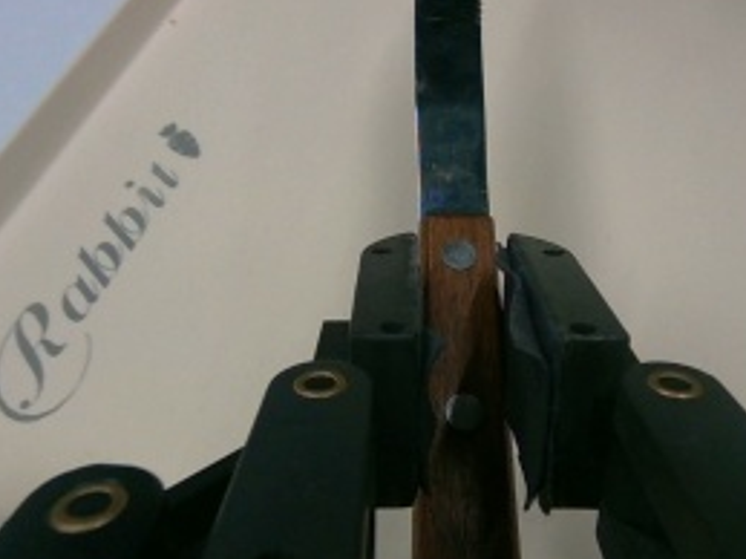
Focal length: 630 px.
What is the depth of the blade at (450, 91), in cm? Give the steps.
Real span ~ 1.3 cm
Edges: (416, 93), (482, 90)
Apparent span = sqrt((482 - 416)**2 + (93 - 90)**2) = 66 px
Distance from the camera = focal length * real span / apparent span = 630 * 1.3 / 66 = 12.4 cm
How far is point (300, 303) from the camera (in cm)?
16.6
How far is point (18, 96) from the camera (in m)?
0.231
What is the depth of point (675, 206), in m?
0.162
